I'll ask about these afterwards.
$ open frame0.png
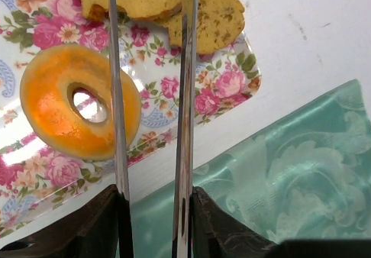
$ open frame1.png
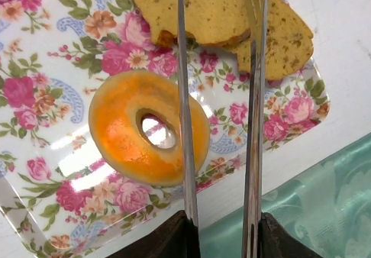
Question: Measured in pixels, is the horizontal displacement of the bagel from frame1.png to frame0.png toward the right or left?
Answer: left

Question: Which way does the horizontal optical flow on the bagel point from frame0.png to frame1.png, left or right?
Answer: right

